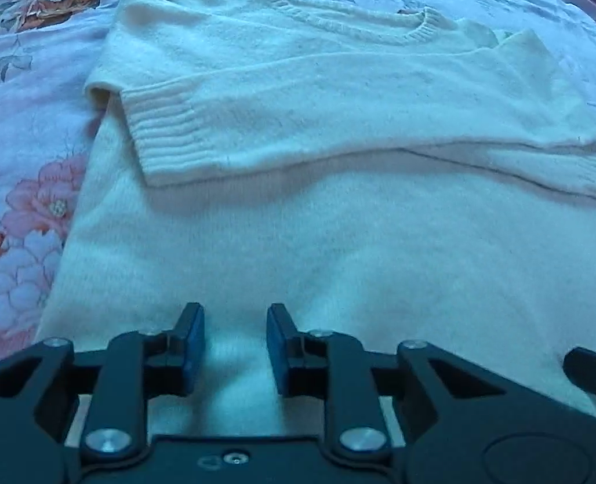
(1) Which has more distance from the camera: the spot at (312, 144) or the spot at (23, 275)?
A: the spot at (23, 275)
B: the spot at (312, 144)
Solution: B
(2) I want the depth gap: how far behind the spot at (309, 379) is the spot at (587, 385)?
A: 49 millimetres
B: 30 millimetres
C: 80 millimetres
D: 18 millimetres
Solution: A
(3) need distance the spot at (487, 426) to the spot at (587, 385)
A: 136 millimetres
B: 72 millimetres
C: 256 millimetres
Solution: A
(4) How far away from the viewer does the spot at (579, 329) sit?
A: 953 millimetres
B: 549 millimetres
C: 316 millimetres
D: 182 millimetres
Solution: D
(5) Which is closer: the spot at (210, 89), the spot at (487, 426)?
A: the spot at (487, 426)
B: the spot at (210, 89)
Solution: A
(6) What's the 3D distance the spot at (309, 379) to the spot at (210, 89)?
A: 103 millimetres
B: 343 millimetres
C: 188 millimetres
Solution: C
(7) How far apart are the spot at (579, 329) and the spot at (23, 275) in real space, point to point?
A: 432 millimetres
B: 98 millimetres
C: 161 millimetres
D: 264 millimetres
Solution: D
